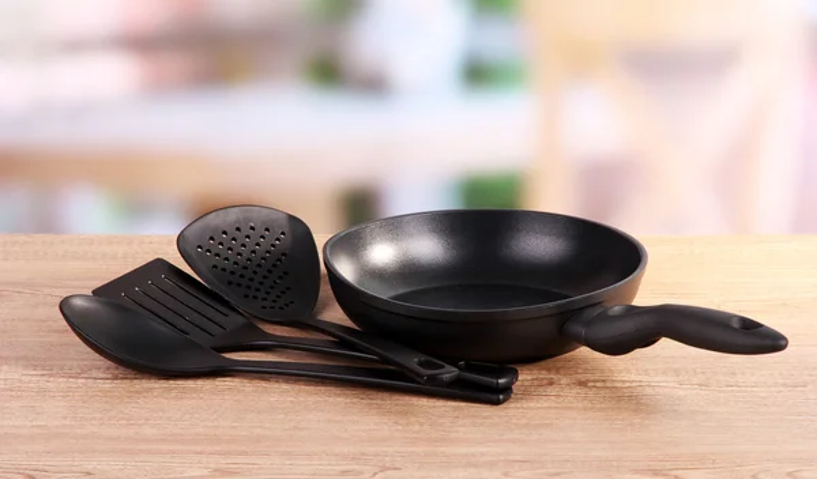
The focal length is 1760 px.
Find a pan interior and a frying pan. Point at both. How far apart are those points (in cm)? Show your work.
Pan interior: pixel (482, 259), depth ≈ 142.5 cm
Frying pan: pixel (515, 287), depth ≈ 139.1 cm
Offset in the image plane ≈ 3.3 cm
Depth offset = 142.5 − 139.1 = 3.4 cm
Total distance = √(offset in the image plane² + depth offset²) = √(3.3² + 3.4²) = 4.7 cm
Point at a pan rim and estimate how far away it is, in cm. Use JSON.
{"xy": [482, 312], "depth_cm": 119.5}
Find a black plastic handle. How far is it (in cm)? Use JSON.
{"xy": [343, 351], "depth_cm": 125.9}
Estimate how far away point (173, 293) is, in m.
1.358
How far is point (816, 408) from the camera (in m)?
1.186
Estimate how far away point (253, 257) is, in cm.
140.8
